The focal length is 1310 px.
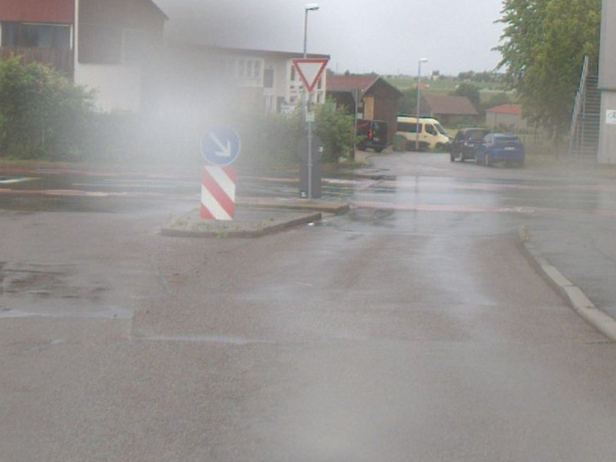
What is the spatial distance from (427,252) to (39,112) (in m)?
33.4

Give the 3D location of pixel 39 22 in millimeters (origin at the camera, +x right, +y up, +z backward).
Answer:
(-11911, 8837, -57697)

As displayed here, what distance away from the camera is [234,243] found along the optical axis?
17172mm

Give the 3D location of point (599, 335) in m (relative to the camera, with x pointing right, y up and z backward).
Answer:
(2.29, -0.78, -10.29)

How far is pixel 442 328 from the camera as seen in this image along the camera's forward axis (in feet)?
33.9

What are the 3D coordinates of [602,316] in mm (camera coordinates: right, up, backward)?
(2468, -685, -10987)

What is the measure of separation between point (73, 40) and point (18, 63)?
1073 cm

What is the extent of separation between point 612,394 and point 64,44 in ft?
172

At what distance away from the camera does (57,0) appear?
57210 mm

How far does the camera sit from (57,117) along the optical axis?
157ft

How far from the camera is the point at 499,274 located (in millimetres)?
14193

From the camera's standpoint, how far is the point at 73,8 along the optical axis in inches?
2243

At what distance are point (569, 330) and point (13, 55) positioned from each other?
159ft

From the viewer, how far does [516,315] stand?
11.3 m

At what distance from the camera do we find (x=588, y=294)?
1208cm

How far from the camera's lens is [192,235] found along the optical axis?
19148mm
